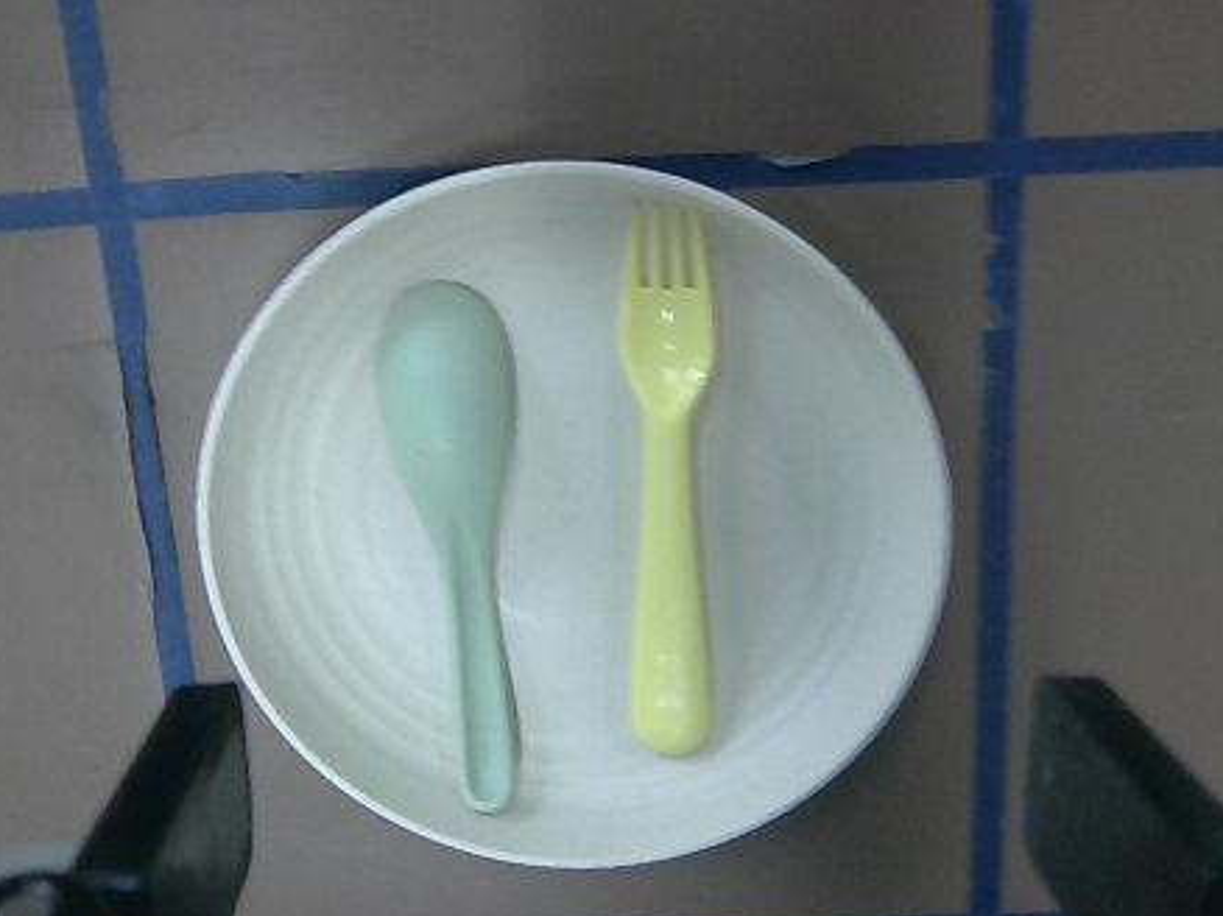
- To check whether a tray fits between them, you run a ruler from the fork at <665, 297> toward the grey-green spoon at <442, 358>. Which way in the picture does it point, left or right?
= left
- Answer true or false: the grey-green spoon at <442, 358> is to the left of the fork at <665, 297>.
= true
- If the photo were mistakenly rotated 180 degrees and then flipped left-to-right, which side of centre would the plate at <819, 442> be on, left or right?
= right
